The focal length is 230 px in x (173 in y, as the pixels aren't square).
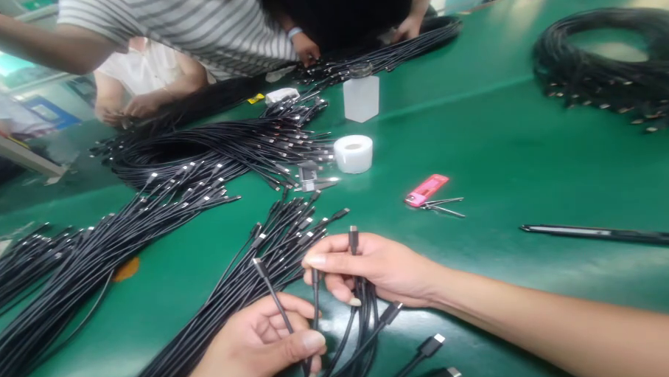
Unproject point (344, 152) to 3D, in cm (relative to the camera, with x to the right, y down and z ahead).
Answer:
(1.3, -7.4, 39.9)

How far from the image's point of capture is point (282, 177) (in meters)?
0.425

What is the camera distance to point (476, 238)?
0.307 metres

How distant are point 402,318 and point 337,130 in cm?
45.2

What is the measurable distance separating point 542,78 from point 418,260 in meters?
0.630

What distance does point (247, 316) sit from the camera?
18.9 centimetres

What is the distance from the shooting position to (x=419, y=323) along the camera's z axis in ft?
0.769

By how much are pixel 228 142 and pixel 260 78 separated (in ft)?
1.743

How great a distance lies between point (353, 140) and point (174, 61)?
2.961 feet

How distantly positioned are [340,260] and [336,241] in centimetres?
3.9

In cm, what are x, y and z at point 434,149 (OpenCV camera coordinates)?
(17.4, -8.8, 46.5)

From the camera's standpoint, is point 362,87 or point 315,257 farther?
point 362,87

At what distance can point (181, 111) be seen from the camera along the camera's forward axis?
68.5cm

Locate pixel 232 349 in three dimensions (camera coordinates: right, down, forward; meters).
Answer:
(-0.081, 0.173, 0.162)

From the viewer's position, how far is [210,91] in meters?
0.783

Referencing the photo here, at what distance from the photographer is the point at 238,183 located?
0.431 m

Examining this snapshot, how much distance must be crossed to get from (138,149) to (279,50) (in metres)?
0.618

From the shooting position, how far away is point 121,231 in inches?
12.86

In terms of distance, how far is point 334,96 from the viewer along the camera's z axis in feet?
2.232
